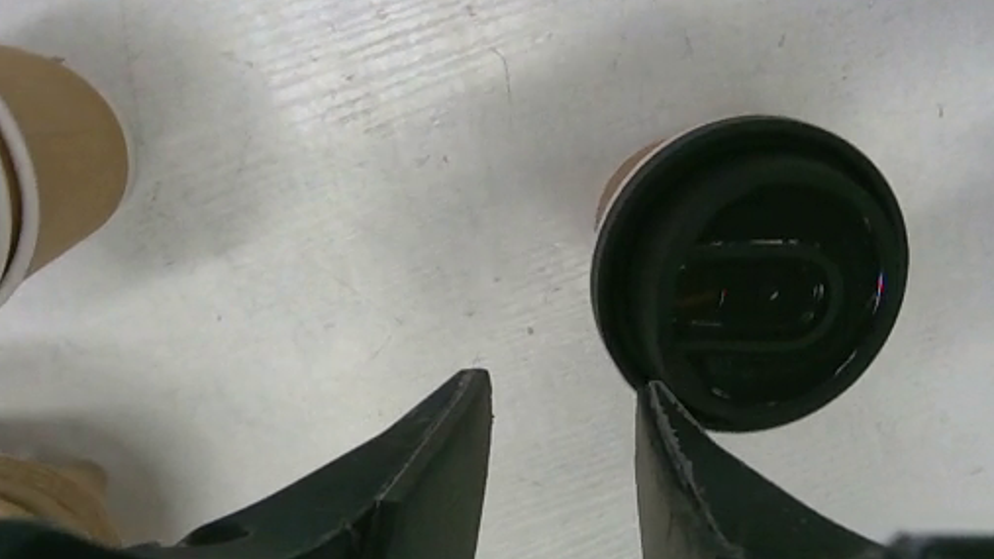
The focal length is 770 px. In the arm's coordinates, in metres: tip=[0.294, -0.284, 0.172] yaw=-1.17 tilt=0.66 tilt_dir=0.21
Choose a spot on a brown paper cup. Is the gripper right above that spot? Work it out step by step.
Brown paper cup: at (73, 134)
Going straight down, the gripper lands at: (520, 252)
Error right in the image ≈ -0.131 m
Error up in the image ≈ 0.047 m
Image right, in the arm's axes = (cos(yaw), sin(yaw)) = (cos(-1.17), sin(-1.17)) = (0.390, -0.921)
Image up, in the arm's axes = (-sin(yaw), cos(yaw)) = (0.921, 0.390)
Move = error right × image right + error up × image up = -0.131 × (0.390, -0.921) + 0.047 × (0.921, 0.390) = (-0.008, 0.139) m
Target = tip + move = (0.294, -0.284) + (-0.008, 0.139) = (0.286, -0.145) m
Length of the move = √((-0.008)² + 0.139²) = 0.139 m
Lined up (within 0.02 m)? 0.139 ≥ 0.02, so no
